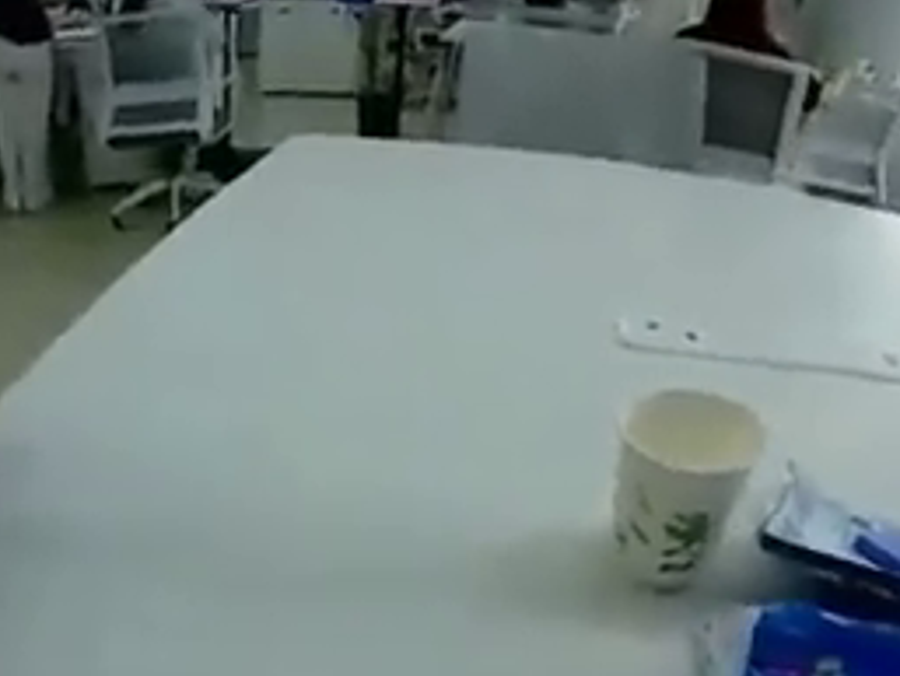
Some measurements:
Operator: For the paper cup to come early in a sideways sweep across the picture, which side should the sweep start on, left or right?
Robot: right
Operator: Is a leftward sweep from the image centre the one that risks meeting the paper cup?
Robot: no
